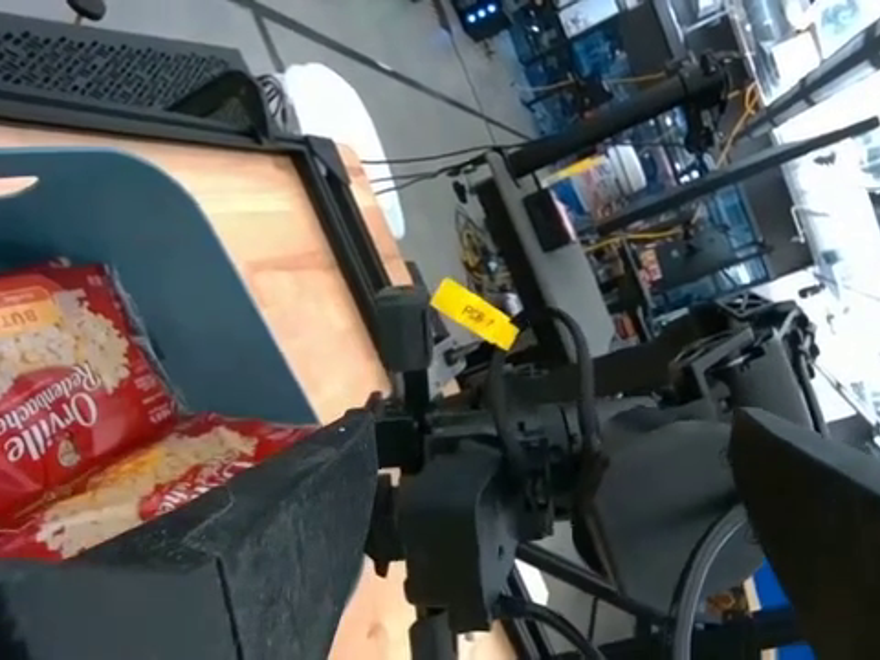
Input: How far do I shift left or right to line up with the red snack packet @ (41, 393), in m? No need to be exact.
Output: Left: 0.24 metres
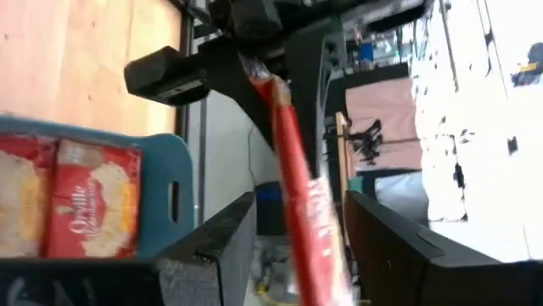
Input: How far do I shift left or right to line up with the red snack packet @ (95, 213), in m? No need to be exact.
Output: Left: 0.22 metres
